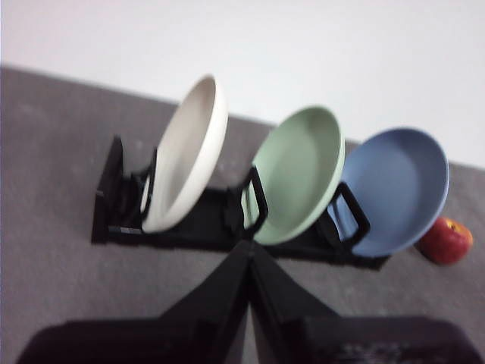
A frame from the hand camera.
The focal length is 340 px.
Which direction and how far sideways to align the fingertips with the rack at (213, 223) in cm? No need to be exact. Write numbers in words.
Five centimetres to the left
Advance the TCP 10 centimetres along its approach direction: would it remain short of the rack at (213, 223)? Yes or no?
Yes
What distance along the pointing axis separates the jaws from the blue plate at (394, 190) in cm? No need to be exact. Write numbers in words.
Thirty-six centimetres
